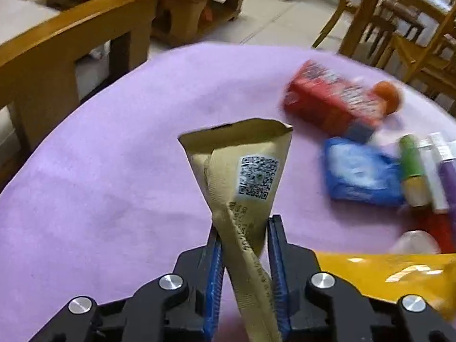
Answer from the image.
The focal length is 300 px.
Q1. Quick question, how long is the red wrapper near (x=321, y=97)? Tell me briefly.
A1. Best guess, 8.7 centimeters.

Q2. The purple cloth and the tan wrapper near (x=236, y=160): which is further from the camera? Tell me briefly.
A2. That would be the purple cloth.

